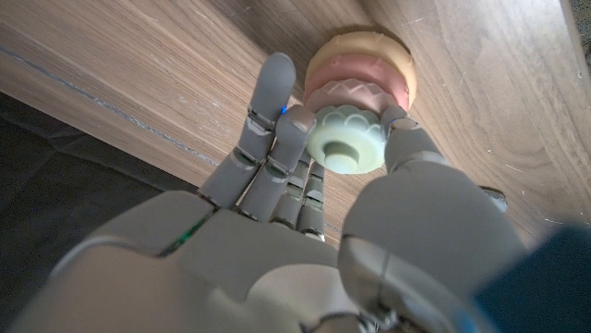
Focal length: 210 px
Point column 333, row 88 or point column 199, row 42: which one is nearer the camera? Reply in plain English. The nearer one is point column 333, row 88.
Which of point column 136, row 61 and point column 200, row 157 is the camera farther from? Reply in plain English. Probably point column 200, row 157.
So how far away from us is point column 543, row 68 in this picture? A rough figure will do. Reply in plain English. That's 0.14 meters.
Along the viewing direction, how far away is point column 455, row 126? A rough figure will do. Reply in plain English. The depth is 0.19 meters.
